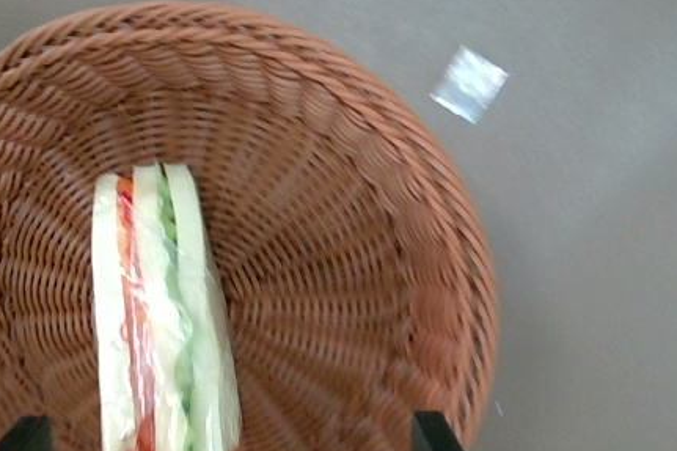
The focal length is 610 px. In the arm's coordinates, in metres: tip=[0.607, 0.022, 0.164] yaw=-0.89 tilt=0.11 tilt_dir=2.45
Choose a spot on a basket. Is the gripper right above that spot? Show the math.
Basket: at (351, 252)
Going straight down, the gripper lands at: (280, 244)
Offset right in the image ≈ 0.036 m
Offset up in the image ≈ -0.003 m
Image right, in the arm's axes = (cos(yaw), sin(yaw)) = (cos(-0.89), sin(-0.89)) = (0.629, -0.777)
Image up, in the arm's axes = (-sin(yaw), cos(yaw)) = (0.777, 0.629)
Move = offset right × image right + offset up × image up = 0.036 × (0.629, -0.777) + (-0.003) × (0.777, 0.629) = (0.020, -0.030) m
Target = tip + move = (0.607, 0.022) + (0.020, -0.030) = (0.627, -0.008) m
Length of the move = √(0.020² + (-0.030)²) = 0.036 m
Lined up (within 0.02 m)? 0.036 ≥ 0.02, so no
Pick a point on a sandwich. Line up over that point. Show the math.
Sandwich: at (165, 363)
Going straight down, the gripper lands at: (280, 244)
Offset right in the image ≈ -0.038 m
Offset up in the image ≈ -0.026 m
Image right, in the arm's axes = (cos(yaw), sin(yaw)) = (cos(-0.89), sin(-0.89)) = (0.629, -0.777)
Image up, in the arm's axes = (-sin(yaw), cos(yaw)) = (0.777, 0.629)
Move = offset right × image right + offset up × image up = -0.038 × (0.629, -0.777) + (-0.026) × (0.777, 0.629) = (-0.044, 0.013) m
Target = tip + move = (0.607, 0.022) + (-0.044, 0.013) = (0.563, 0.035) m
Length of the move = √((-0.044)² + 0.013²) = 0.046 m
Lined up already (within 0.02 m)? 0.046 ≥ 0.02, so no
